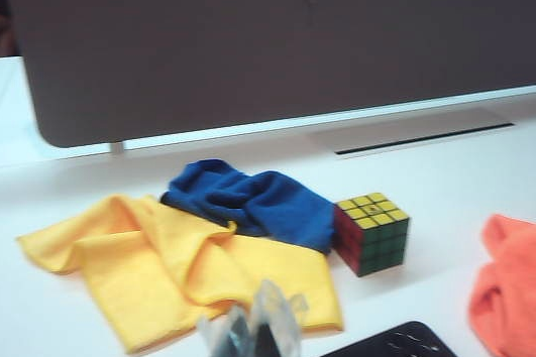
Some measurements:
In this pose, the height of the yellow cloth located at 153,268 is 0.04 m.
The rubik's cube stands 0.06 m high.
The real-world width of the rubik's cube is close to 0.07 m.
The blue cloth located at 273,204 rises 0.05 m from the table.
